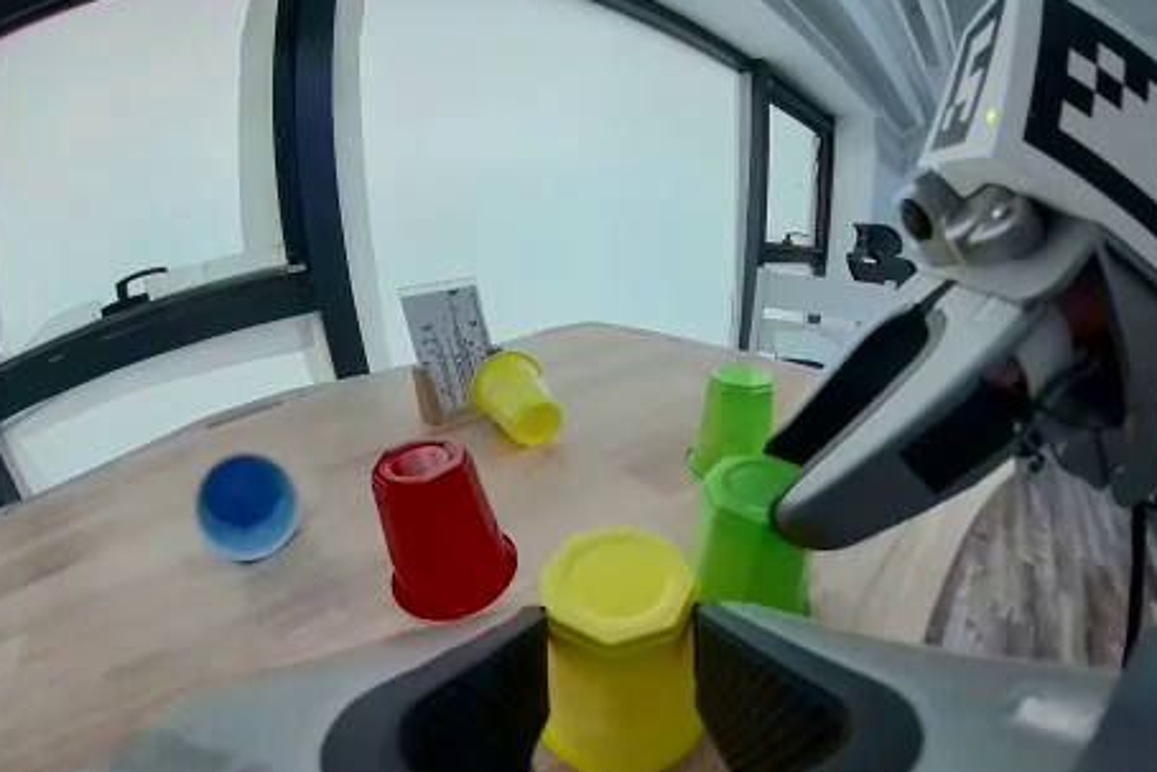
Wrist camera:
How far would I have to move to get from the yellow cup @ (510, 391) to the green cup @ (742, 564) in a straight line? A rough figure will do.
0.25 meters.
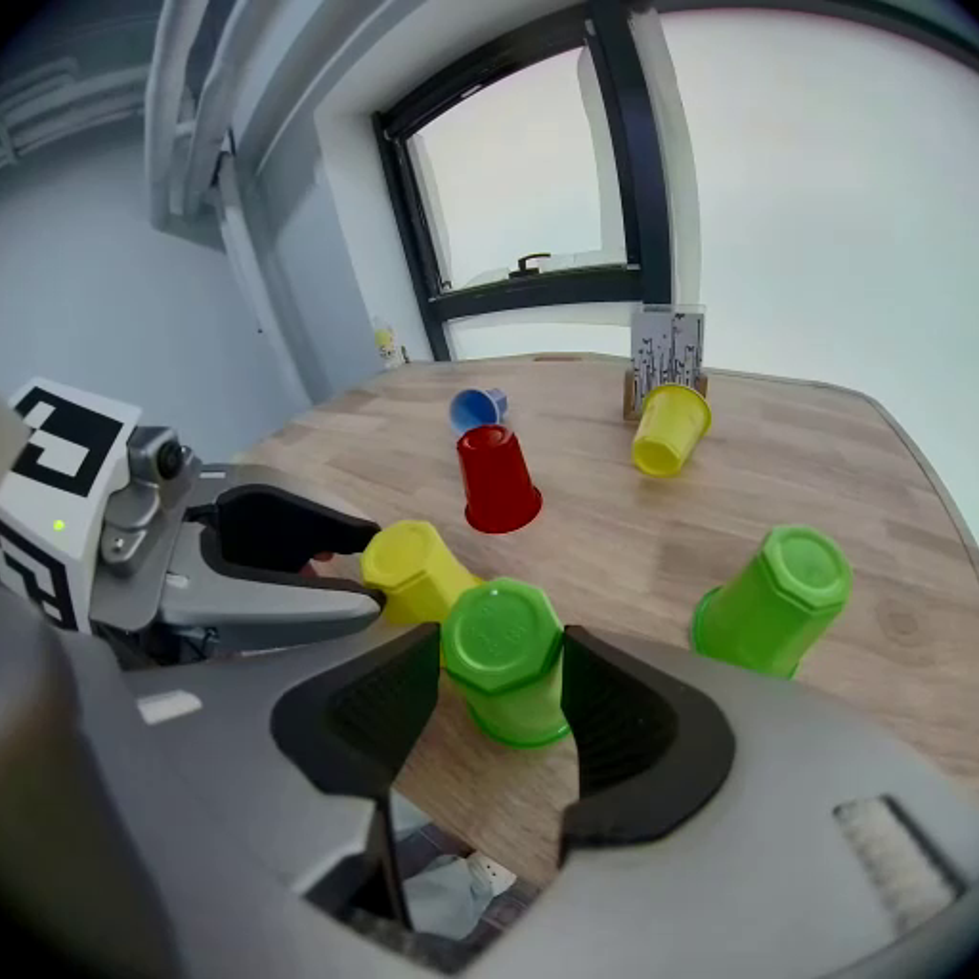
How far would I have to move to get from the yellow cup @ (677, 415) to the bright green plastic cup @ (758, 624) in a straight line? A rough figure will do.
0.20 meters.
